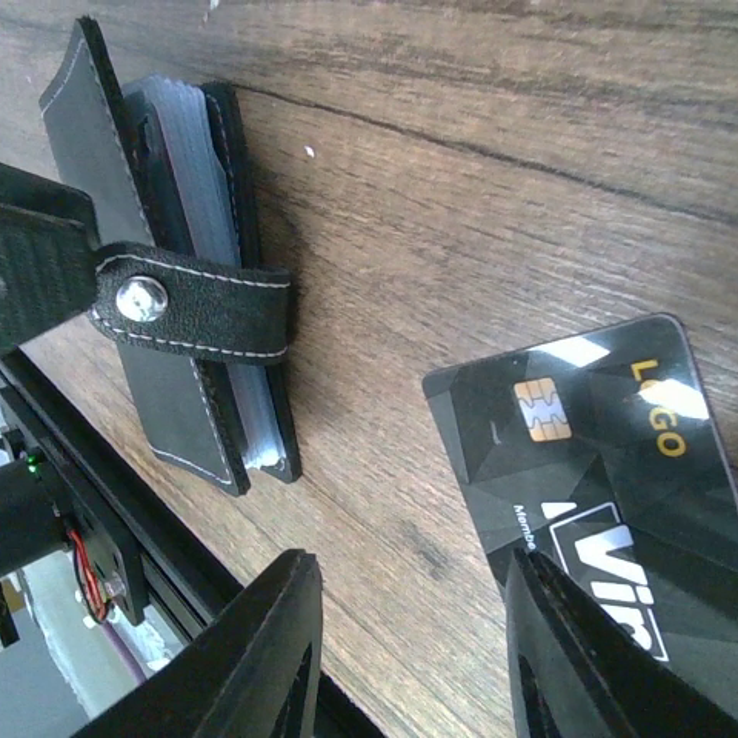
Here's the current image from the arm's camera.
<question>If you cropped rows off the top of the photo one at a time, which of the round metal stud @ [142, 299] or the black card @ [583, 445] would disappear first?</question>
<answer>The round metal stud.</answer>
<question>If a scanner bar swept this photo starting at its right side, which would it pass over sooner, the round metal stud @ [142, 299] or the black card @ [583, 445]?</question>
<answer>The black card.</answer>
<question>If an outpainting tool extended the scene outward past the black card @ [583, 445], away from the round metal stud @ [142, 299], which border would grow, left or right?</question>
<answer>Right.</answer>
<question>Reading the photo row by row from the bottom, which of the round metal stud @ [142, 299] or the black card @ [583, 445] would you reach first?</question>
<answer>The black card.</answer>
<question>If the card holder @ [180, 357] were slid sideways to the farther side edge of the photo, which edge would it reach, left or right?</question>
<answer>Right.</answer>
